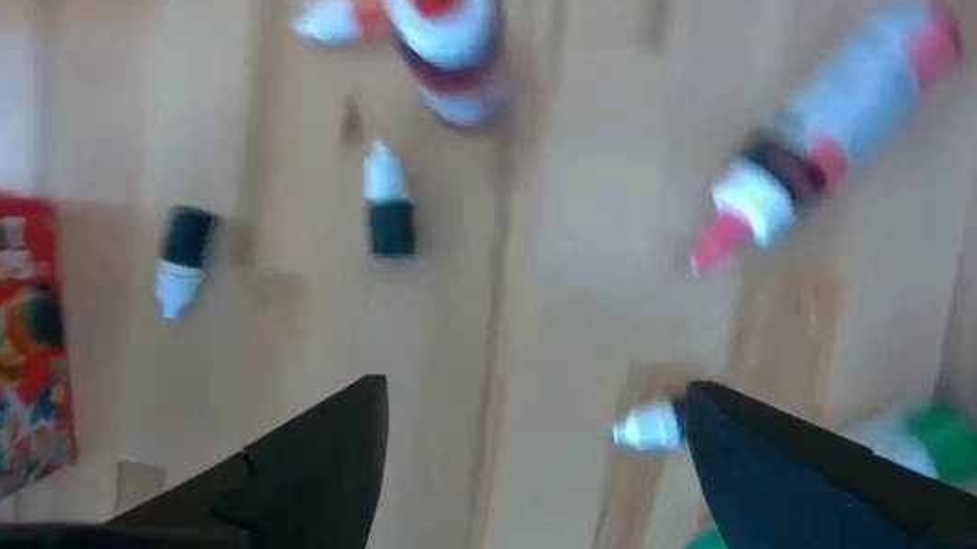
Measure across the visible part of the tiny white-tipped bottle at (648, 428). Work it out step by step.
True span: about 1.9 cm
Edge pixels: (648, 404), (648, 450)
Apparent span = 450 - 404 = 46 px
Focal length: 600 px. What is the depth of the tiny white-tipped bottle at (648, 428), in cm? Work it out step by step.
Distance = focal length * true span / apparent span = 600 * 1.9 / 46 = 24.8 cm
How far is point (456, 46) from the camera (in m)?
0.16
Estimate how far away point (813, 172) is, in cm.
21.4
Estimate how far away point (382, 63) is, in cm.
25.4
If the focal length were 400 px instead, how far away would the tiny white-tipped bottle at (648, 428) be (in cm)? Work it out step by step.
Distance = focal length * true span / apparent span = 400 * 1.9 / 46 = 16.5 cm
